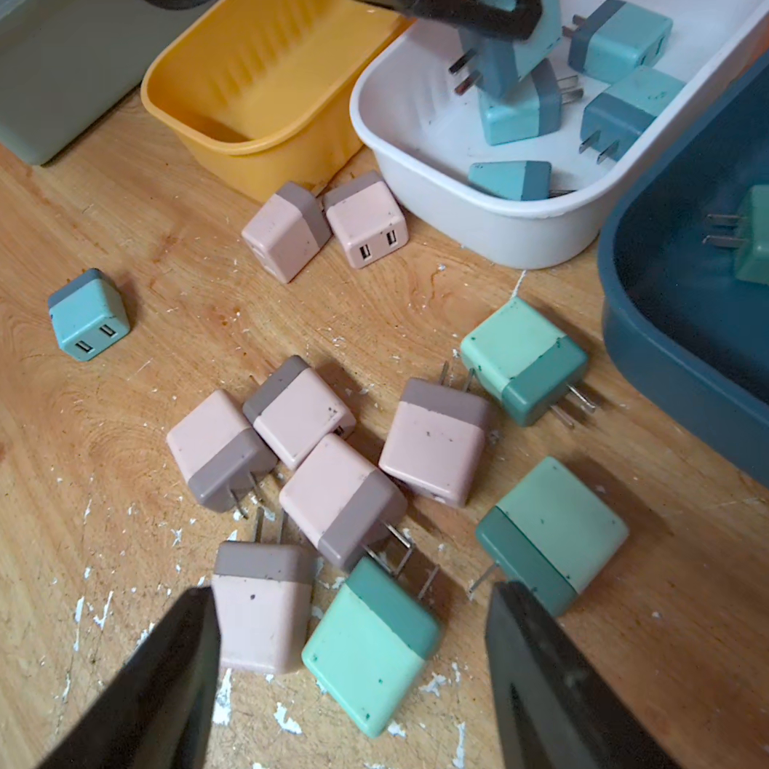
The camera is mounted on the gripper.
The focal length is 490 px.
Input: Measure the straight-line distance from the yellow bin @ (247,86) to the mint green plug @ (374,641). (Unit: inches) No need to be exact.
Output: 16
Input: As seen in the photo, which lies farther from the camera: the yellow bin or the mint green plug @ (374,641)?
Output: yellow bin
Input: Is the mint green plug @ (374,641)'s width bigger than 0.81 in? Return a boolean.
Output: true
